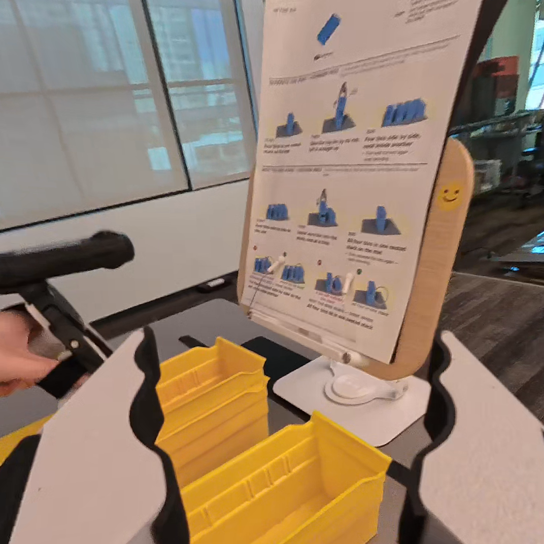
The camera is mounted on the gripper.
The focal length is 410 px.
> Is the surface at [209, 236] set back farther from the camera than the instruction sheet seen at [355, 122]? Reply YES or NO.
YES
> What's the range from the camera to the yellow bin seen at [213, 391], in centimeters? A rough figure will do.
Depth: 43 centimeters.
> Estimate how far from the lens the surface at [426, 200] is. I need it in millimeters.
Somewhere near 386 millimeters.
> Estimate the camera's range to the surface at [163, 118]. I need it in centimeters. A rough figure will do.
Somewhere near 332 centimeters.
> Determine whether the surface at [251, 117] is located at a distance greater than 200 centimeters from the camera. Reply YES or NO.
YES
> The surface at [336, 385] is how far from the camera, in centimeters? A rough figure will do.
It's about 59 centimeters away.
